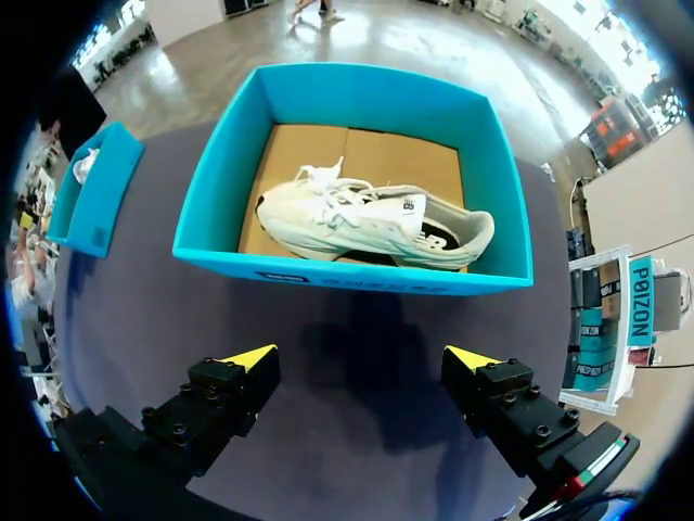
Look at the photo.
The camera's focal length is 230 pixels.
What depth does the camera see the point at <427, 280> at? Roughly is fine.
about 19 cm

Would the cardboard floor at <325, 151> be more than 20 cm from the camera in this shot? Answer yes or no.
yes

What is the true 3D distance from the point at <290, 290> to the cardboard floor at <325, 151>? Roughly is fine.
about 23 cm

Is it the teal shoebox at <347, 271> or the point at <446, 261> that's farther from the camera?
the point at <446, 261>

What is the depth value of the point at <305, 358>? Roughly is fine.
about 29 cm

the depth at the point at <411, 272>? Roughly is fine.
about 18 cm

